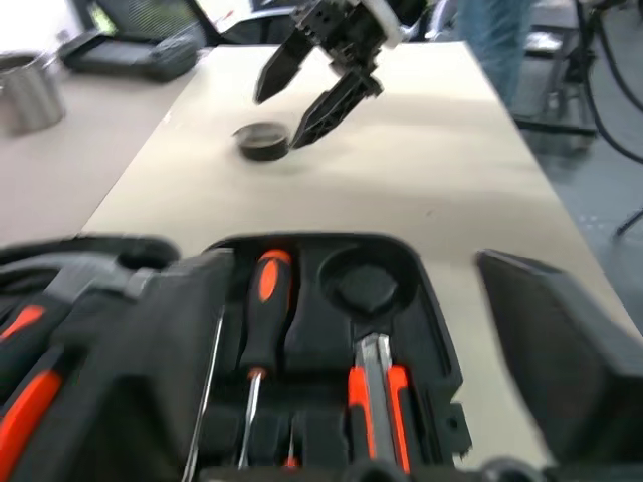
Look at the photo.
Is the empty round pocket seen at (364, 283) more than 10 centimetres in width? no
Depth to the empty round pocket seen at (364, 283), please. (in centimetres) 23.8
